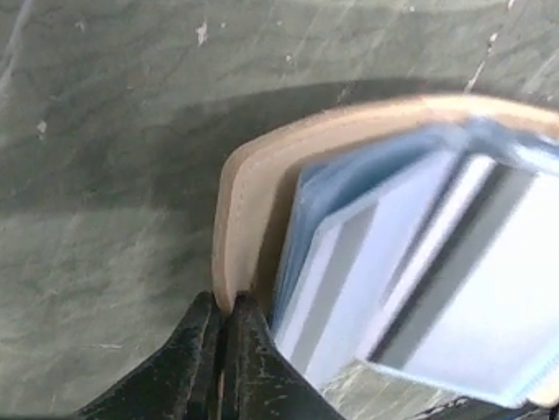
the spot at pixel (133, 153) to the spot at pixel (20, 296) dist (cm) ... 4.7
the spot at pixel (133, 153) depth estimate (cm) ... 14.5
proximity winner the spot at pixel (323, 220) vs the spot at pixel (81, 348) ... spot at pixel (323, 220)
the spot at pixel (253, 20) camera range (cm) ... 13.9
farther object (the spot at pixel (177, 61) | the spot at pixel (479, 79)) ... spot at pixel (479, 79)
